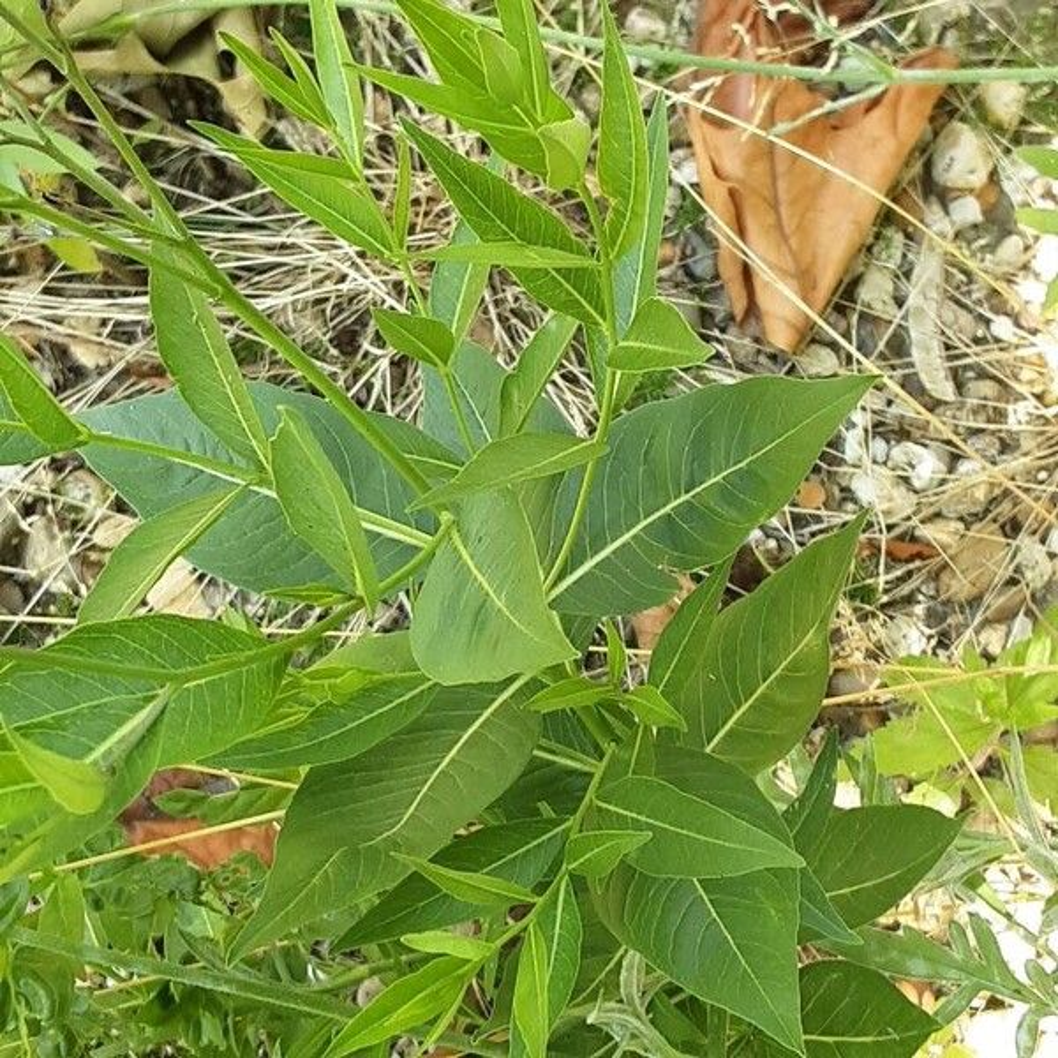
**Question:** Which of the lance-shaped leaf seen at x=258, y=514 or the white pebble seen at x=961, y=157 is the shorter distance from the camera?
**Answer:** The lance-shaped leaf

**Question:** What's the lance-shaped leaf seen at x=258, y=514's width (inches)?
**Answer:** About 2 inches

